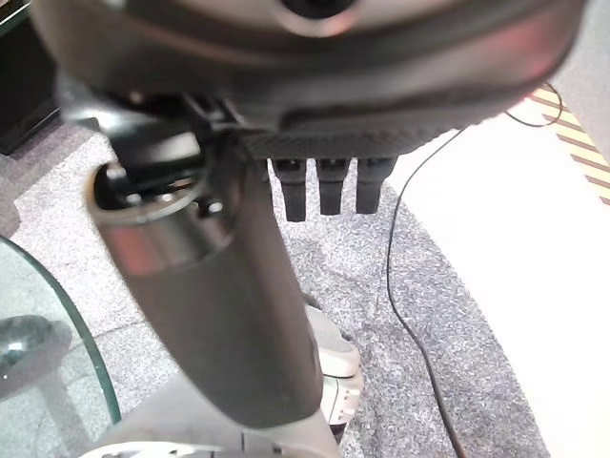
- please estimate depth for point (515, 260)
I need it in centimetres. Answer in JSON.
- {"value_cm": 60.4}
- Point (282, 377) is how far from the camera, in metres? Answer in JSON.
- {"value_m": 0.087}
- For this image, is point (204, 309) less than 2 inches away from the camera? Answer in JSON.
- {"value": false}
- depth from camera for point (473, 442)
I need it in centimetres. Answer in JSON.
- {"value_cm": 52.1}
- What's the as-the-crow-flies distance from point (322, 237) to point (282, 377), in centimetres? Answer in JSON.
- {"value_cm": 57.6}
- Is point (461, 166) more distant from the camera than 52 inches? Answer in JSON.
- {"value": false}
